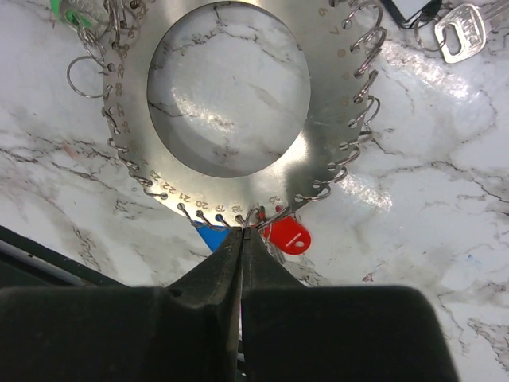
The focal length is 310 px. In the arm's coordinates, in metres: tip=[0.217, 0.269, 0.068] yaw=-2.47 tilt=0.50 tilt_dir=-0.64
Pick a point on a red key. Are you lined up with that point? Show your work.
Red key: at (286, 236)
Where the gripper would land: (254, 202)
Gap right in the image ≈ 0.018 m
Gap up in the image ≈ -0.027 m
Image right, in the arm's axes = (cos(yaw), sin(yaw)) = (cos(-2.47), sin(-2.47)) = (-0.783, -0.622)
Image up, in the arm's axes = (-sin(yaw), cos(yaw)) = (0.622, -0.783)
Move = gap right × image right + gap up × image up = 0.018 × (-0.783, -0.622) + (-0.027) × (0.622, -0.783) = (-0.031, 0.010) m
Goal = tip + move = (0.217, 0.269) + (-0.031, 0.010) = (0.186, 0.279) m
Length of the move = √((-0.031)² + 0.010²) = 0.033 m
Lined up (within 0.02 m)? 0.033 ≥ 0.02, so no
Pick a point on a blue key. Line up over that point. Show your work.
Blue key: at (211, 235)
Where the gripper would land: (254, 202)
Gap right in the image ≈ -0.030 m
Gap up in the image ≈ -0.028 m
Image right, in the arm's axes = (cos(yaw), sin(yaw)) = (cos(-2.47), sin(-2.47)) = (-0.783, -0.622)
Image up, in the arm's axes = (-sin(yaw), cos(yaw)) = (0.622, -0.783)
Move = gap right × image right + gap up × image up = -0.030 × (-0.783, -0.622) + (-0.028) × (0.622, -0.783) = (0.006, 0.041) m
Goal = tip + move = (0.217, 0.269) + (0.006, 0.041) = (0.223, 0.310) m
Length of the move = √(0.006² + 0.041²) = 0.041 m
Lined up to begin with (within 0.02 m)? 0.041 ≥ 0.02, so no
